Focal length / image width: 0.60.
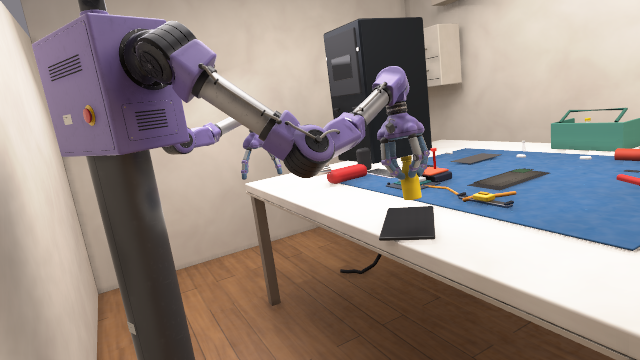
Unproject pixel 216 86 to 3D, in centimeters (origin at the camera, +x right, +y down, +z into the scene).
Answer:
(-22.3, -20.1, 83.7)

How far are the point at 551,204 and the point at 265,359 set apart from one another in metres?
1.414

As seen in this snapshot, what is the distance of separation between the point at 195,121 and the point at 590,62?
9.231 feet

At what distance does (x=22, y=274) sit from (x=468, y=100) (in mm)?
3352

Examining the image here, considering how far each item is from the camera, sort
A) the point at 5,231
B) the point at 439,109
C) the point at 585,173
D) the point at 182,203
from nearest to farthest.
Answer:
the point at 5,231 → the point at 585,173 → the point at 182,203 → the point at 439,109

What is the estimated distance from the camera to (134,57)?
84.1 cm

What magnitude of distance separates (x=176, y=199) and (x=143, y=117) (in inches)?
89.29

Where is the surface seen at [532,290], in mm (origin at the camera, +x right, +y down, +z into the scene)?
(424, 221, 777)

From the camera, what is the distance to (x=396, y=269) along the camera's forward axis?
8.587 feet

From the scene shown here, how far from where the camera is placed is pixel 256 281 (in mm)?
2716

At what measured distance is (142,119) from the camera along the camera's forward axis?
2.955 feet

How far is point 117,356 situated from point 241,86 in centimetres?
208.3

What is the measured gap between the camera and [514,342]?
1.753 m

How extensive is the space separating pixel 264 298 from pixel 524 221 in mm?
1753

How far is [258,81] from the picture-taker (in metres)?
3.248

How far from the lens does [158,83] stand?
931 mm

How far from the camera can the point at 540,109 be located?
2.919 m

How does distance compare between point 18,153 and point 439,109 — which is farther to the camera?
point 439,109

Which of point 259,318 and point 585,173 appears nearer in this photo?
point 585,173

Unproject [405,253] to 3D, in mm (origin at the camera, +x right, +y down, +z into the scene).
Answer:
(240, 207, 1094)

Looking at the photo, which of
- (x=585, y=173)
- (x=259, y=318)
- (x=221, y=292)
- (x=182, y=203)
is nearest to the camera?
(x=585, y=173)

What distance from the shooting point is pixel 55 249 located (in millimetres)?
1640
